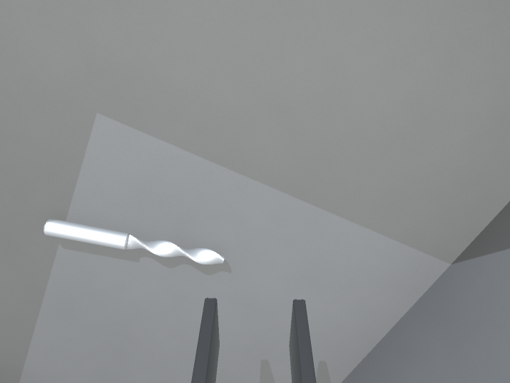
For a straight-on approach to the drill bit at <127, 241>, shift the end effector 0.052 m left and 0.005 m up.
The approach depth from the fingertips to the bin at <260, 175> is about 0.043 m.
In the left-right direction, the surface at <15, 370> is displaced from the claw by 0.127 m left.
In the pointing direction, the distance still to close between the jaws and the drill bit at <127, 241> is 0.035 m.
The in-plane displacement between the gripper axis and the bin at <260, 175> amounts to 0.002 m right and 0.032 m up.
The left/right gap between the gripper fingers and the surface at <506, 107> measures 0.088 m right.
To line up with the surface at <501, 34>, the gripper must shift right.
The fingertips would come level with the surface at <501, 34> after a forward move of 0.046 m.
